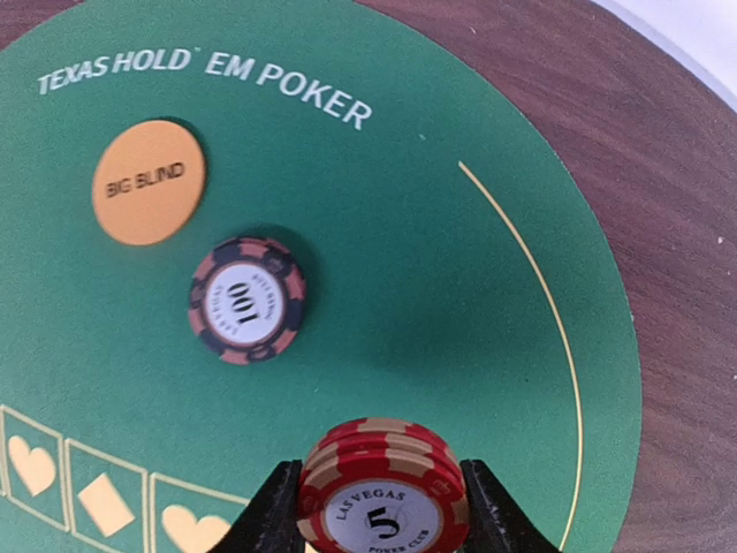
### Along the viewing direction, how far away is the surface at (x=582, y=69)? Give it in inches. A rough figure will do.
Approx. 6 inches.

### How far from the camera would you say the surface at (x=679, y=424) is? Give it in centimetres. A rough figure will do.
Approx. 15 centimetres.

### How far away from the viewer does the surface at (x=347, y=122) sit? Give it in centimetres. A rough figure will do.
Approx. 14 centimetres.

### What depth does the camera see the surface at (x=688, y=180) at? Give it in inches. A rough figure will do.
Approx. 6 inches.

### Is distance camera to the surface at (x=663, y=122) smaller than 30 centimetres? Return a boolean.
True

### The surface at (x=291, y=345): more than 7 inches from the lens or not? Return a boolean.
False

